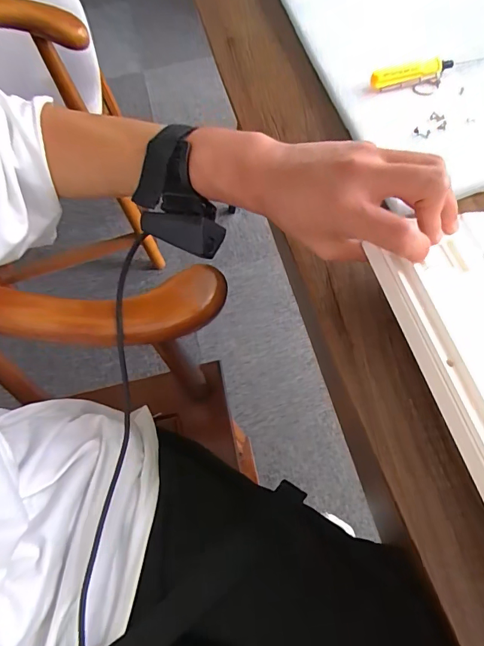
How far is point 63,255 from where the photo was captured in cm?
122.6

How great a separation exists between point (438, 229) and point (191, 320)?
239 mm

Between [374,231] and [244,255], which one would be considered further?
[244,255]

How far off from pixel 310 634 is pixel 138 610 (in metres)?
0.16

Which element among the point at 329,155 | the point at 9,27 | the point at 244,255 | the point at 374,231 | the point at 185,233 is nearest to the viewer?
the point at 374,231

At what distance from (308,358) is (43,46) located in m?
0.81

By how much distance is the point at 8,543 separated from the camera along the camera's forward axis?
33.7 cm

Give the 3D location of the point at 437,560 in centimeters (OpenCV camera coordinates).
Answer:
(12.3, 14.8, 24.6)

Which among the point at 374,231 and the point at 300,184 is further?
the point at 300,184

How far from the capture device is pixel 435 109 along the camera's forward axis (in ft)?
1.26

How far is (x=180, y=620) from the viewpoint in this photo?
366 millimetres

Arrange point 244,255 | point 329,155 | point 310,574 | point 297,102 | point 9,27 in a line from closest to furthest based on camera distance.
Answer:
point 329,155 < point 310,574 < point 297,102 < point 9,27 < point 244,255

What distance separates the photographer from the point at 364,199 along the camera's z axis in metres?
0.25

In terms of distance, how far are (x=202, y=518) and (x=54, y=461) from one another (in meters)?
0.16

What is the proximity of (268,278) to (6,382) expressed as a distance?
80.9 centimetres

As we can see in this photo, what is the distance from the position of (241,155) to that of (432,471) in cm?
25.6

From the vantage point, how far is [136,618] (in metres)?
0.37

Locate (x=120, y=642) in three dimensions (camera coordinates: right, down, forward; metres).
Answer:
(-0.104, 0.276, 0.357)

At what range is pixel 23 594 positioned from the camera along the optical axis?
0.35 meters

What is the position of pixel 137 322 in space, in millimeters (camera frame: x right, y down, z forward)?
(-96, 0, 403)

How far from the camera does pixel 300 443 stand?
0.99m

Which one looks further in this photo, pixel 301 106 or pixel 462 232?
pixel 301 106

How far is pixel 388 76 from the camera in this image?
1.316ft
